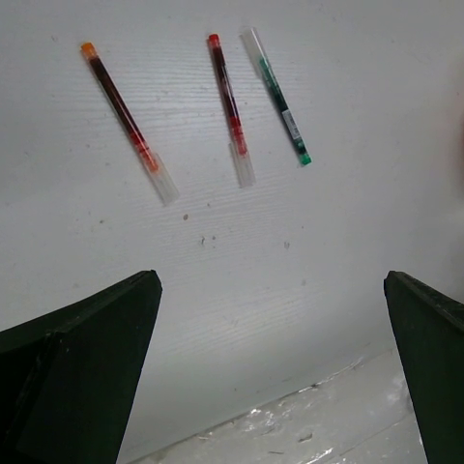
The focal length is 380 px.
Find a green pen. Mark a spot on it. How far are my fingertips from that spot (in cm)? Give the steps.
Where the fingertips would meet: at (272, 278), depth: about 14.9 cm
Green pen: at (255, 48), depth: about 37.0 cm
Ahead = object depth - fingertip depth = 37.0 - 14.9 = 22.1 cm
Right of the fingertips: about -2.5 cm
Down from the fingertips: about -20.2 cm
Straight-line distance = sqrt(ahead^2 + right^2 + down^2) = sqrt(22.1^2 + (-2.5)^2 + (-20.2)^2) = 30.0 cm
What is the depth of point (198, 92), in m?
0.347
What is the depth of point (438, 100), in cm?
48.8
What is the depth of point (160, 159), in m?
0.334
